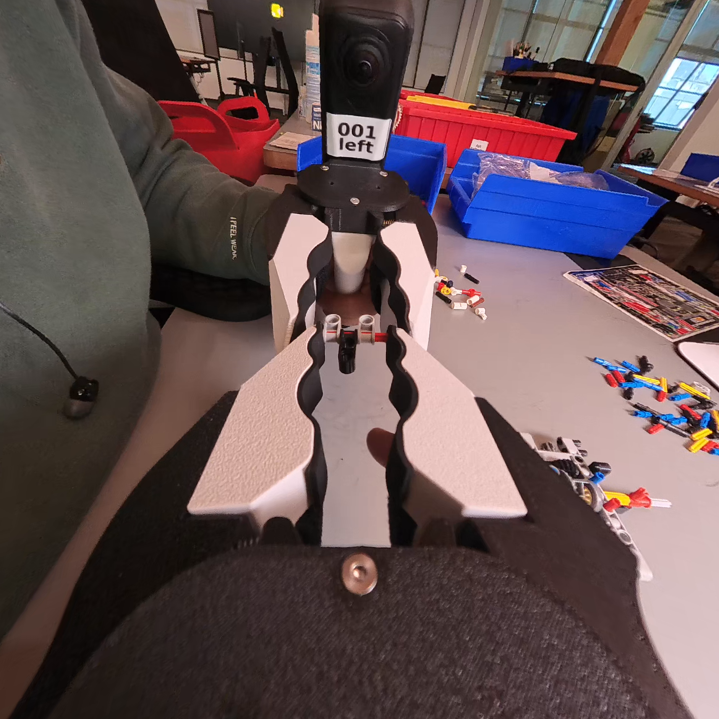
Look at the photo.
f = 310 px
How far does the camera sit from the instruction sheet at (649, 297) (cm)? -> 44.8
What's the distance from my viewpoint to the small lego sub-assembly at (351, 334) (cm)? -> 14.3
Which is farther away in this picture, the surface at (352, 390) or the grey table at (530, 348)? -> grey table at (530, 348)
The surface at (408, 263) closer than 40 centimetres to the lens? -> yes
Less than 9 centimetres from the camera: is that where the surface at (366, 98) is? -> no
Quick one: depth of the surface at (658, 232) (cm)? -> 315.5
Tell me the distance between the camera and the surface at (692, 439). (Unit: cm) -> 25.5
